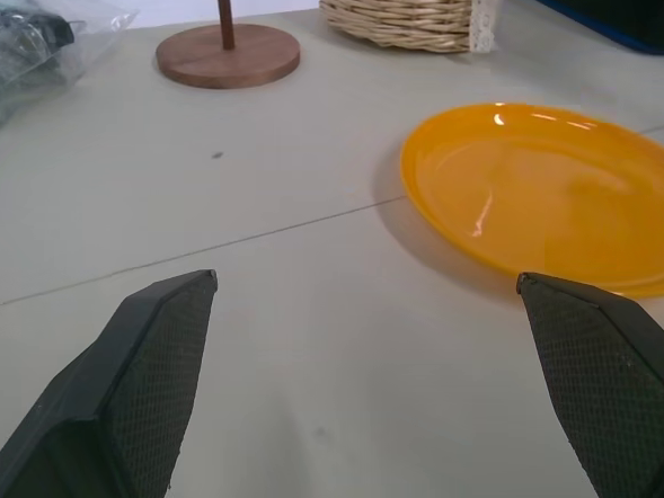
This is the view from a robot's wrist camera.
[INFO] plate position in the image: 554,194
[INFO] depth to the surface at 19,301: 21.5 cm
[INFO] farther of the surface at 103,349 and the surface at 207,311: The surface at 207,311
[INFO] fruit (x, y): No fruit in this image
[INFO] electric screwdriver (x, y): Can't see any electric screwdriver
